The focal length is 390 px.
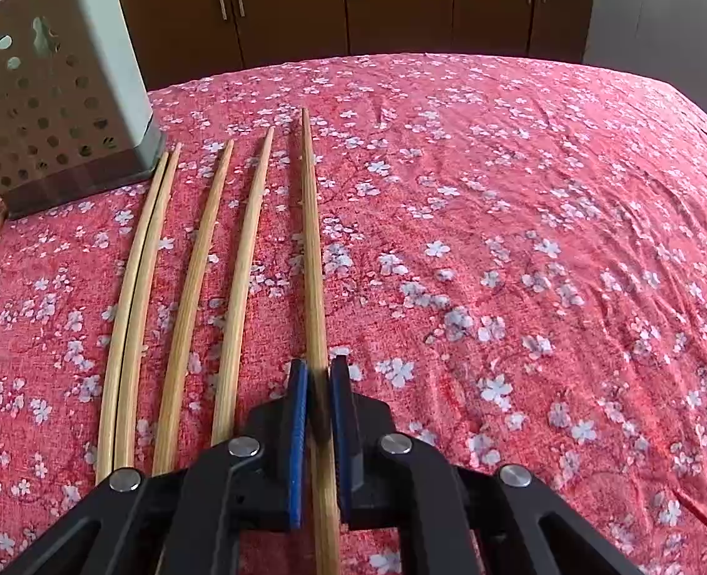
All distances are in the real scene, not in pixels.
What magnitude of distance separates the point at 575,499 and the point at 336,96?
0.921 ft

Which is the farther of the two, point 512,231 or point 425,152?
point 425,152

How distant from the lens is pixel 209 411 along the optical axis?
0.124 meters

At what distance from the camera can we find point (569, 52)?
1337 mm

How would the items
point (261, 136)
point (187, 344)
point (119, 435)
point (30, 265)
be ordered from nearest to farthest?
point (119, 435)
point (187, 344)
point (30, 265)
point (261, 136)

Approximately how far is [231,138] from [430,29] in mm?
1350

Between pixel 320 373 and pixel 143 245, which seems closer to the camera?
pixel 320 373

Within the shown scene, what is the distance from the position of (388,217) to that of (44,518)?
0.658 feet

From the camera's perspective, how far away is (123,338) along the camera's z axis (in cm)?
13.6

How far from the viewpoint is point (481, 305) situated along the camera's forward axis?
0.490ft

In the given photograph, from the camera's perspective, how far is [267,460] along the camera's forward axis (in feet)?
0.234

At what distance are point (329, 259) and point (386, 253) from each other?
0.081ft

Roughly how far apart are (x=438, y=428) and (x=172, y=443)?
89mm

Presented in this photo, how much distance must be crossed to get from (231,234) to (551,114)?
255 mm

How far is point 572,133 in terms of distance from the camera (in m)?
0.239

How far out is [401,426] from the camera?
0.397 feet

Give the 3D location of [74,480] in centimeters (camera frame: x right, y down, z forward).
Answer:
(-10.1, 7.4, 10.2)

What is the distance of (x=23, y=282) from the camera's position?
15.9 cm

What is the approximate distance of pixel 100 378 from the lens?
0.129 m

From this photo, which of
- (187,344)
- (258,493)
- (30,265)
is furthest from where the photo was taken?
(30,265)

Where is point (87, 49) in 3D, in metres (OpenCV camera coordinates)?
(-0.132, -0.121, 0.133)

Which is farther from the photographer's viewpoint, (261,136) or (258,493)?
(261,136)

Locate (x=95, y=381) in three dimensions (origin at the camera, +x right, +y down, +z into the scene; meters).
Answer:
(-0.103, 0.039, 0.128)
